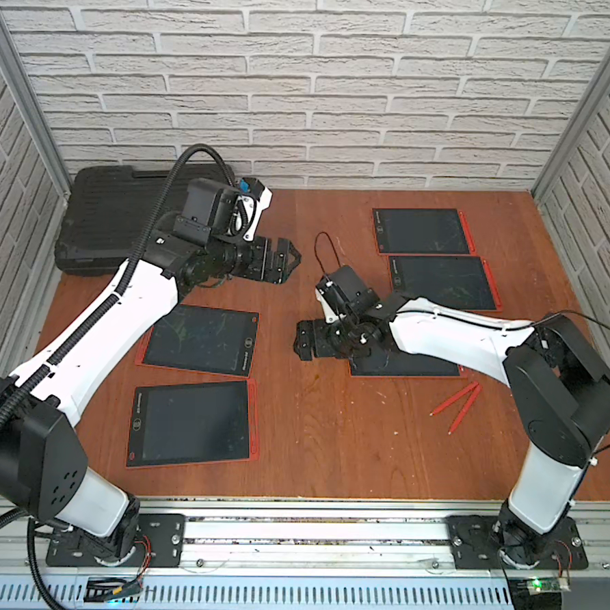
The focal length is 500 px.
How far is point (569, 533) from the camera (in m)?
0.762
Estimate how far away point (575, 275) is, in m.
1.132
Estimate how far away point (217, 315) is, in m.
1.006
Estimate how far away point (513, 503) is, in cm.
64.9
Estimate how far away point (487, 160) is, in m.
1.204
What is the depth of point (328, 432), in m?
0.868
